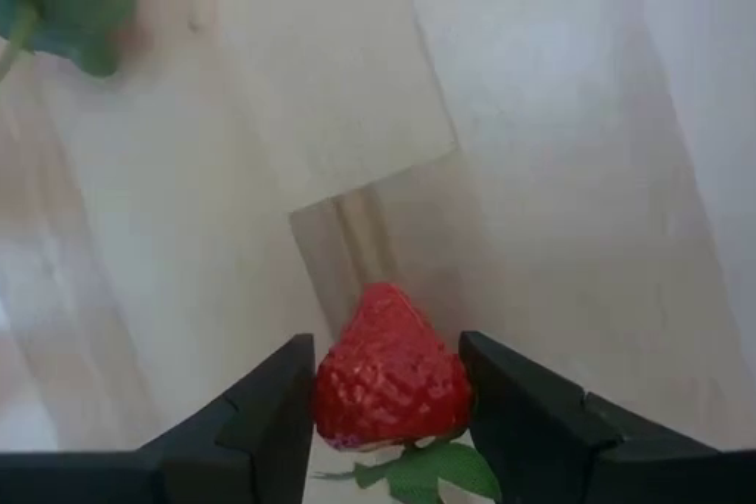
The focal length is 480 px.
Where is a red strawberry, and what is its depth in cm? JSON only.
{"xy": [391, 388], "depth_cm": 9.2}
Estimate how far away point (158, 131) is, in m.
0.122
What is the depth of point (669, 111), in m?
0.107
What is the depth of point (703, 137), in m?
0.107
